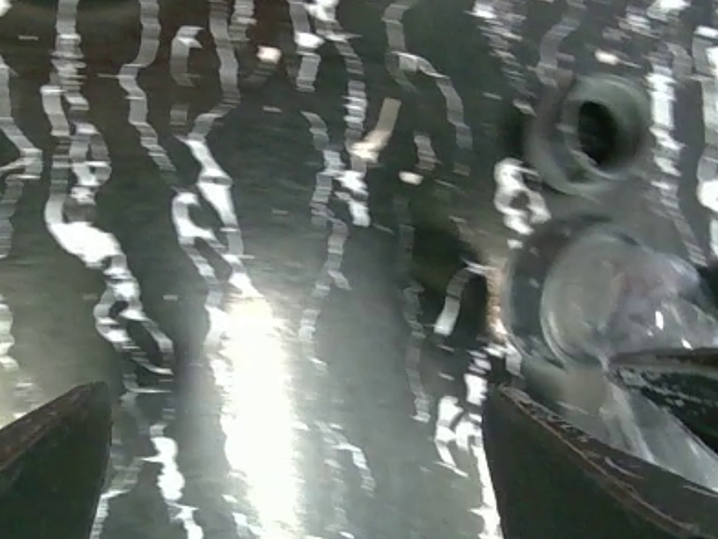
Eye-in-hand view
How far away from the viewer does the surface at 429,219 sit?
(A) 36.3 cm (B) 13.2 cm (C) 21.9 cm (D) 60.1 cm
Answer:
(A)
between the surface at 110,472 and the surface at 416,422 which is further from camera
(A) the surface at 416,422 (B) the surface at 110,472
Answer:
(A)
How far is the surface at 63,209 from me, looking through this camera?
(A) 6.9 cm (B) 14.5 cm (C) 30.4 cm
Answer:
(C)
How far is the surface at 627,173 from me, looking through this camera?
(A) 37.2 cm (B) 18.0 cm
Answer:
(A)
How much distance separates the camera from the surface at 189,303?
(A) 32.0 cm (B) 18.7 cm
Answer:
(A)
